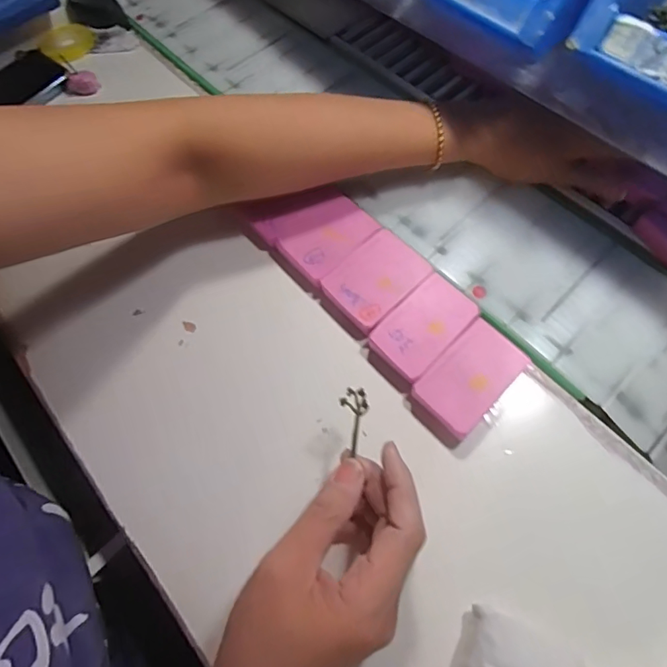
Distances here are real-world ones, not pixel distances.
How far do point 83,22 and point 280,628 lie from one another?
58.7cm

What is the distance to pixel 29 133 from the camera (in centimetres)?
24.4

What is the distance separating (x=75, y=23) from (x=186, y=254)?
0.332 metres

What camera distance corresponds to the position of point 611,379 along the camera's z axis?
0.984ft

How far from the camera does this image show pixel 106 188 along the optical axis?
0.896ft

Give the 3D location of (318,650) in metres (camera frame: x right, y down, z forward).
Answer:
(-0.005, 0.135, 0.223)

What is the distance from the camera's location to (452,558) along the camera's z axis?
287 millimetres

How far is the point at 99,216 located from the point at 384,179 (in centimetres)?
20.0

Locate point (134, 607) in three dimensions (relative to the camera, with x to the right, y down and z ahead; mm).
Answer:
(-139, 192, 377)

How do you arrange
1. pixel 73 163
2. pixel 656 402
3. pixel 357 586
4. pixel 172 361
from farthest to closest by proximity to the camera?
1. pixel 172 361
2. pixel 656 402
3. pixel 73 163
4. pixel 357 586

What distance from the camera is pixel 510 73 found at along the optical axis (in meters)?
0.278

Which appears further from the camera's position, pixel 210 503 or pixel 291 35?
pixel 291 35

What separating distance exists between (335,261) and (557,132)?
189mm

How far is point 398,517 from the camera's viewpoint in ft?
0.773

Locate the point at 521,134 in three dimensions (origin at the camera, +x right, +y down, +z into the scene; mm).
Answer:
(140, -149, 324)

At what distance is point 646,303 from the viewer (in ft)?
1.034

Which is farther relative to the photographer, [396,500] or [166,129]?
[166,129]

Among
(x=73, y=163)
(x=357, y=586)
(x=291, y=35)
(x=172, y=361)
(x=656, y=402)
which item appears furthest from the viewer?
(x=291, y=35)

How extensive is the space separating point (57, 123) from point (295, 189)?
151 millimetres

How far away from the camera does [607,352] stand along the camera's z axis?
0.306 meters

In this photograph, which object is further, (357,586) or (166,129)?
(166,129)

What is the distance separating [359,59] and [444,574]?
440 millimetres

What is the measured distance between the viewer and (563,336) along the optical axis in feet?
1.025
